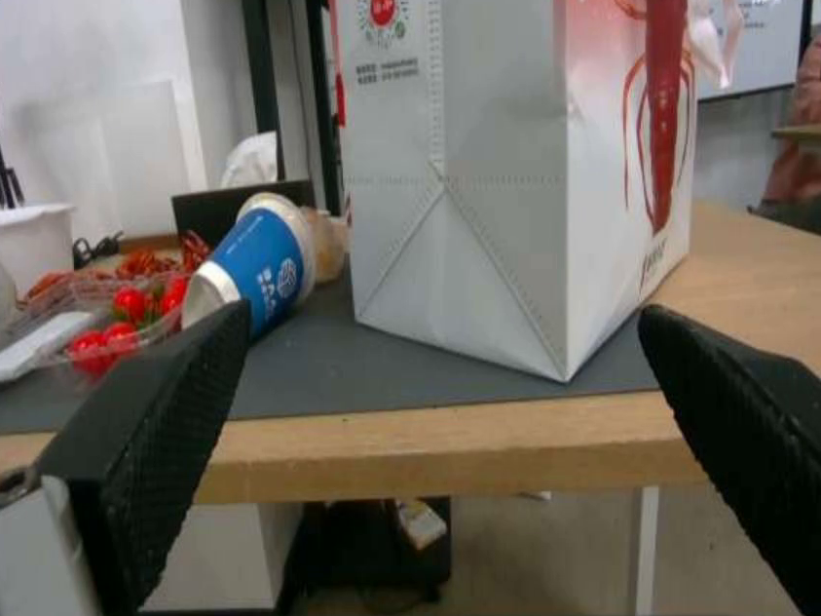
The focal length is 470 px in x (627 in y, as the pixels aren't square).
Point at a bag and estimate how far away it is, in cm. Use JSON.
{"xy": [519, 156], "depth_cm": 26.5}
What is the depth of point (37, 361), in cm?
35.6
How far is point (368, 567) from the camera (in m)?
1.138
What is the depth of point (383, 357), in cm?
33.0
